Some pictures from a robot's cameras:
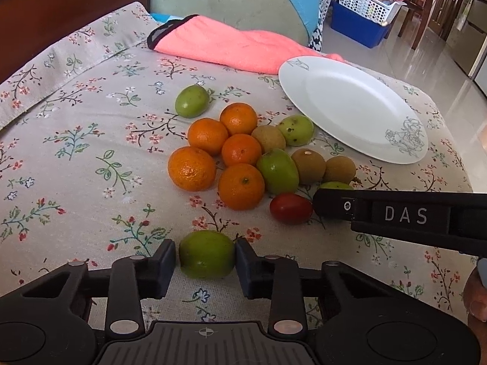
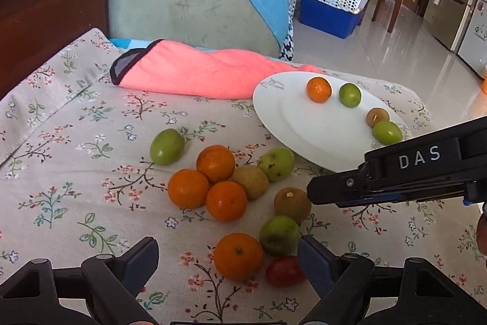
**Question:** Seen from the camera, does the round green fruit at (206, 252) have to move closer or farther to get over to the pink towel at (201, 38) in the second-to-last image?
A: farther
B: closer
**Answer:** A

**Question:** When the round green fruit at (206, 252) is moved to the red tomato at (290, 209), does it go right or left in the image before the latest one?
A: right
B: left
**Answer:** A

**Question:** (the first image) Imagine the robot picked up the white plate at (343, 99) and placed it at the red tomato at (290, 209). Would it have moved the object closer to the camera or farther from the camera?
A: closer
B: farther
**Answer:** A

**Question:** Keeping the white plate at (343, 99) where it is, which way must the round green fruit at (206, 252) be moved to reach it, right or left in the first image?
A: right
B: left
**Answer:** A

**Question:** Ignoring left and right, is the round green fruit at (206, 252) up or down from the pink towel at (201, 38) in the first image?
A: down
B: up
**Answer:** A

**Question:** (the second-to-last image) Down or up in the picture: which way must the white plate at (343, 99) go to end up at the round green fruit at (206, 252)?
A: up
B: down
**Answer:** B

